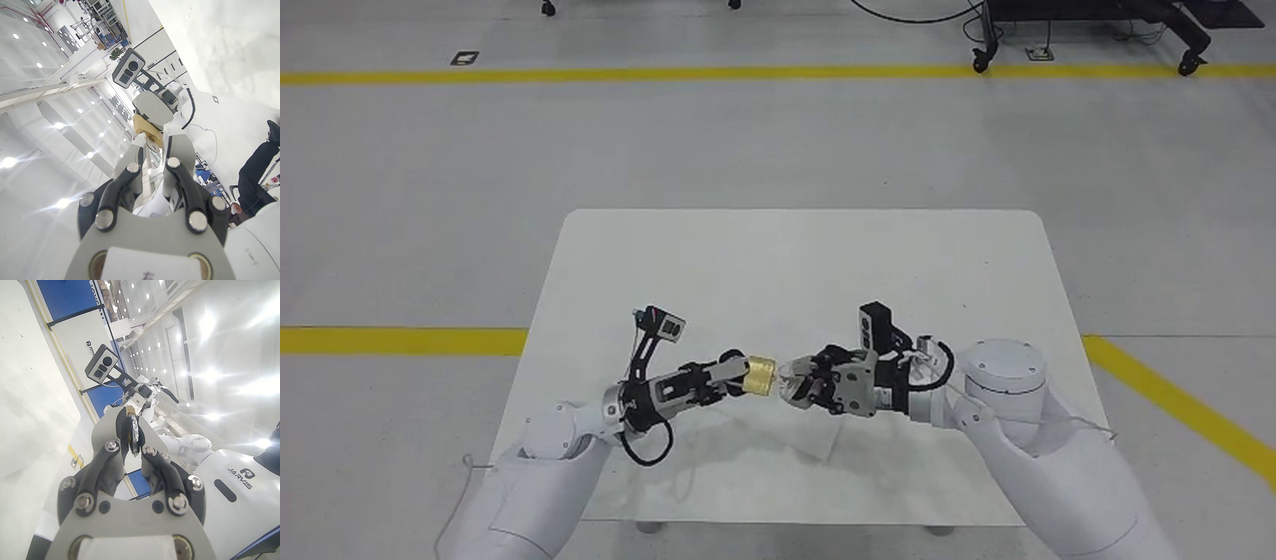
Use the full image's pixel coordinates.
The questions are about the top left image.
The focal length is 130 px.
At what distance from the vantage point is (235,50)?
0.224 m

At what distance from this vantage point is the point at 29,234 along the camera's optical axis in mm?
2686

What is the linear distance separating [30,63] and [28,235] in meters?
4.607

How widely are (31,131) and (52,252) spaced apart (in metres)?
3.000

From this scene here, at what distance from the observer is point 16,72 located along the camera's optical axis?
316.1 centimetres

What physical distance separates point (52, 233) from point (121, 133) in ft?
14.532

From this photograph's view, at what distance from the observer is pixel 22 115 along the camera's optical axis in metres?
3.252

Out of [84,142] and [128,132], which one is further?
[128,132]

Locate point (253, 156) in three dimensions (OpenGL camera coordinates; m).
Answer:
(1.012, -0.143, -1.051)

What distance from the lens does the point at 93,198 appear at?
0.078 meters

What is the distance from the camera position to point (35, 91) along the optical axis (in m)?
3.197

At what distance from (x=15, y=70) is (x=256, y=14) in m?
4.908

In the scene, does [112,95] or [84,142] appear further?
[112,95]

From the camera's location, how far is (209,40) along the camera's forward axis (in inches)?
10.82

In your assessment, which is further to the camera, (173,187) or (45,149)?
(45,149)

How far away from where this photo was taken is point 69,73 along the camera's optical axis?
4.427 m

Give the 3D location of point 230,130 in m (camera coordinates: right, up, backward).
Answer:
(1.500, 0.153, -1.975)
